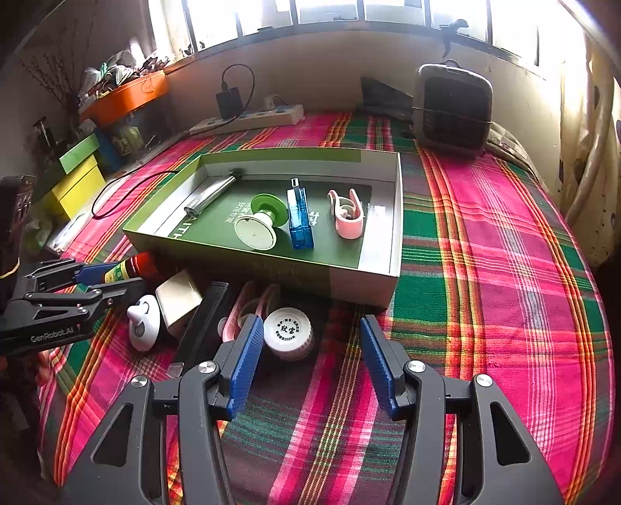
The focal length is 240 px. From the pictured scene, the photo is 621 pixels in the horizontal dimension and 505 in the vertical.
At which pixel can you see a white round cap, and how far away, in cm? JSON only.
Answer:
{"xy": [288, 333], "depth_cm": 12.2}

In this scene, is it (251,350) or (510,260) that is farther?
(510,260)

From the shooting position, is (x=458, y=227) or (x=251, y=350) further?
(x=458, y=227)

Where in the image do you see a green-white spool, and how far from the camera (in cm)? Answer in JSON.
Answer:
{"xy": [261, 225], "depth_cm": 16.4}

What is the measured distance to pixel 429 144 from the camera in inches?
11.15

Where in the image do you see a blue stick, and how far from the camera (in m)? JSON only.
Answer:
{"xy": [299, 217], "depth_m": 0.172}

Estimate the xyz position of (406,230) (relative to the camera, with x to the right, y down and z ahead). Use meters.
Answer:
(0.081, -0.025, 0.186)

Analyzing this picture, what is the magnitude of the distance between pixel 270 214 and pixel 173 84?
627 mm

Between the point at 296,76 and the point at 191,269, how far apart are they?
1.561 ft

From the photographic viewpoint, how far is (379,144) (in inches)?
12.03

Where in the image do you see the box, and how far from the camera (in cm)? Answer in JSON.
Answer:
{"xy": [360, 278], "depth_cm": 12.6}

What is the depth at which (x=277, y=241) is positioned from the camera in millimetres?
191

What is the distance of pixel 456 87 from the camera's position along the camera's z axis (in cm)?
20.4

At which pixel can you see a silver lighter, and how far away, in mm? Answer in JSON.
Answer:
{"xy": [211, 194], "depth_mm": 237}

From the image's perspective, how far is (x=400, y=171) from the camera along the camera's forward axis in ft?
0.584

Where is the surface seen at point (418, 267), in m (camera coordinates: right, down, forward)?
(0.079, 0.005, 0.161)

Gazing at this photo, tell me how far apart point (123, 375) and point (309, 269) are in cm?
16.2

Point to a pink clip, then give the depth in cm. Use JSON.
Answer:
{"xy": [348, 214], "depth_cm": 18.5}

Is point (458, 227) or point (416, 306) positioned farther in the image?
point (458, 227)

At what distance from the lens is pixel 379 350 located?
8.7cm

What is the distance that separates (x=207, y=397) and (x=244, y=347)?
2.8cm

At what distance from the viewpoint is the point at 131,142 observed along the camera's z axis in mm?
430

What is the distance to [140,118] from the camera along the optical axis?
416mm
